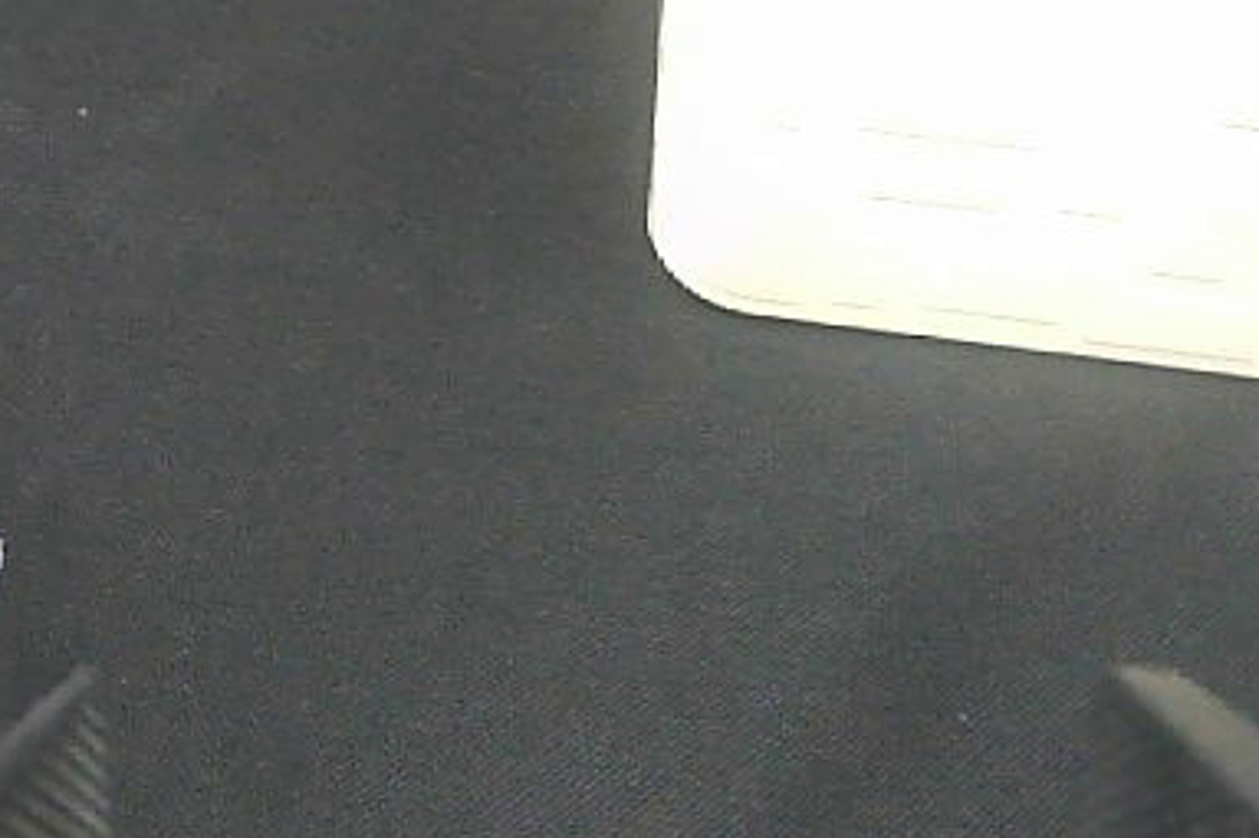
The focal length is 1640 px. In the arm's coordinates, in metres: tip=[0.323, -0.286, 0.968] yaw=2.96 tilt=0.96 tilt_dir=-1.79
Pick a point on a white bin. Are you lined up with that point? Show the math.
White bin: pixel (1122, 27)
Spot straight below the gripper: below the picture
Gap right in the picture ≈ 0.130 m
Gap up in the picture ≈ 0.224 m
Picture right, in the arm's axes = (cos(yaw), sin(yaw)) = (cos(2.96), sin(2.96)) = (-0.984, 0.181)
Picture up, in the arm's axes = (-sin(yaw), cos(yaw)) = (-0.181, -0.984)
Move = gap right * picture right + gap up * picture up = 0.130 * (-0.984, 0.181) + 0.224 * (-0.181, -0.984) = (-0.168, -0.197) m
Goal = tip + move = (0.323, -0.286) + (-0.168, -0.197) = (0.155, -0.483) m
Distance to move = sqrt((-0.168)^2 + (-0.197)^2) = 0.259 m
Lined up (within 0.02 m)? 0.259 >= 0.02, so no
